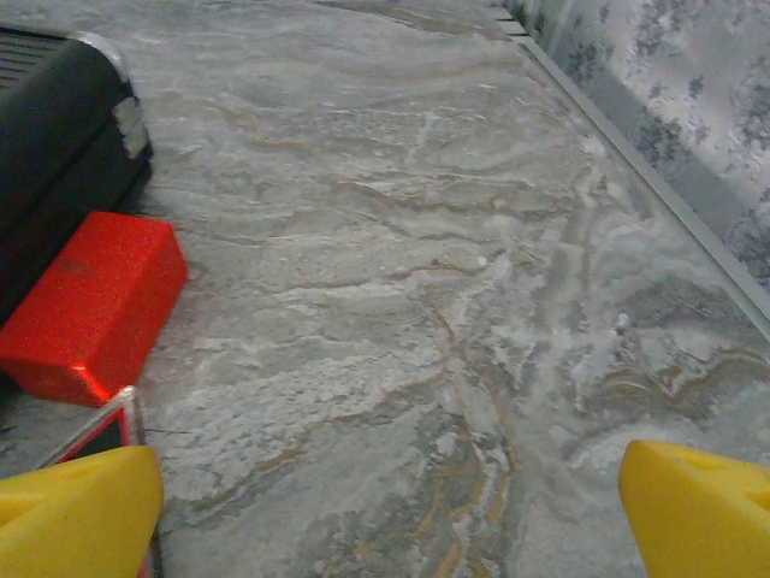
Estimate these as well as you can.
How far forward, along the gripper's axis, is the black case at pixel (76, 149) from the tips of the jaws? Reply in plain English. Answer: Along the gripper's pointing direction, the black case at pixel (76, 149) lies ahead of the fingertips by 9.3 centimetres.
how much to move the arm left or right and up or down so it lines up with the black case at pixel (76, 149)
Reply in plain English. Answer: For the TCP to aim directly at the black case at pixel (76, 149), the required in-plane correction is 10.6 centimetres left and 4.7 centimetres up.
